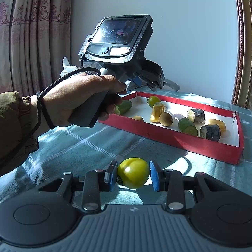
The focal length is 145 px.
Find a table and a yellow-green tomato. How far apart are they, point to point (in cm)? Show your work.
Table: pixel (251, 174), depth ~ 17.4 cm
Yellow-green tomato: pixel (133, 173), depth ~ 11.6 cm
Difference in the image plane ~ 20.2 cm
Depth difference = 17.4 - 11.6 = 5.8 cm
Straight-line distance = sqrt(difference in the image plane**2 + depth difference**2) = sqrt(20.2**2 + 5.8**2) = 21.0 cm
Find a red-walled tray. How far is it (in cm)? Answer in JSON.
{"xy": [208, 147], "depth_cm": 21.2}
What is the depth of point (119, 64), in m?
0.18
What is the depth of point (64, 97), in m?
0.17
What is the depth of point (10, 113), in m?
0.12
